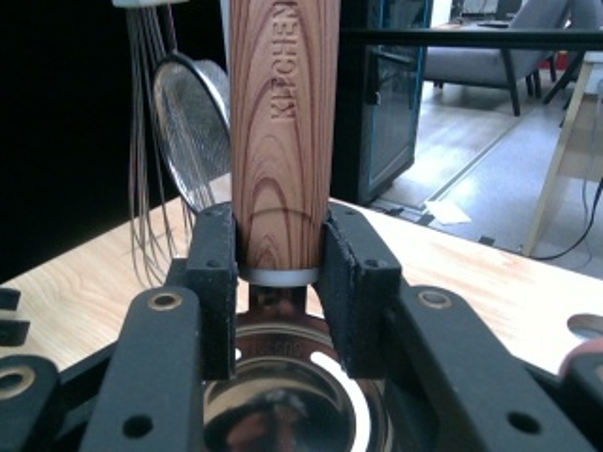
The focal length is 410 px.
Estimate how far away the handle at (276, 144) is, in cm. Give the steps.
True span: about 2.4 cm
Edge pixels: (230, 144), (332, 144)
Apparent span = 332 - 230 = 102 px
Distance from the camera = focal length * true span / apparent span = 410 * 2.4 / 102 = 9.6 cm
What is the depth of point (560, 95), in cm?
298.5
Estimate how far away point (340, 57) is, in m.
1.408
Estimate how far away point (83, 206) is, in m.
1.291
